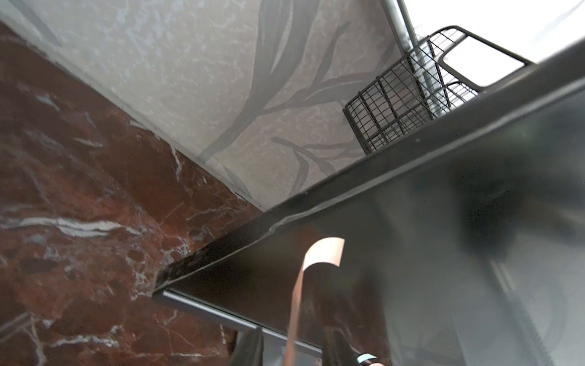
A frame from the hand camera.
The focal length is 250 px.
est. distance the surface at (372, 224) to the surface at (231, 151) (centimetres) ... 44.1
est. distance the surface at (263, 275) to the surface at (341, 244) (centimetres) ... 4.6
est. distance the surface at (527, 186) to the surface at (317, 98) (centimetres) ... 38.4
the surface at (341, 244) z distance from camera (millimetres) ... 105
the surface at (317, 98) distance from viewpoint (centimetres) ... 43.9
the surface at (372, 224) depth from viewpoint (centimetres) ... 9.6
